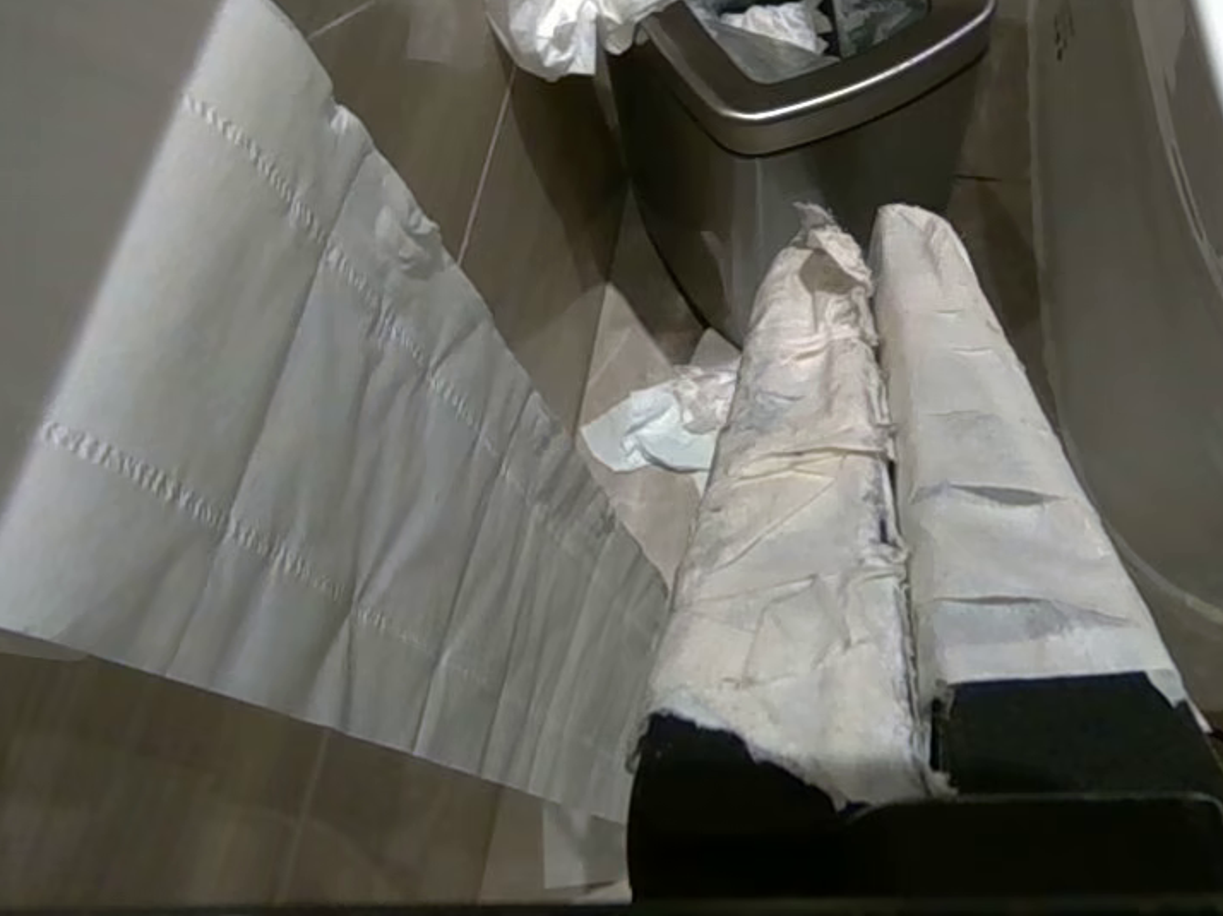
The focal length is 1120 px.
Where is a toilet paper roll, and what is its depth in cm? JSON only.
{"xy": [96, 391], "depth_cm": 16.0}
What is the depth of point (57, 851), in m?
0.287
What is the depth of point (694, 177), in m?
0.625
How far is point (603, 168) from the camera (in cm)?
79.3
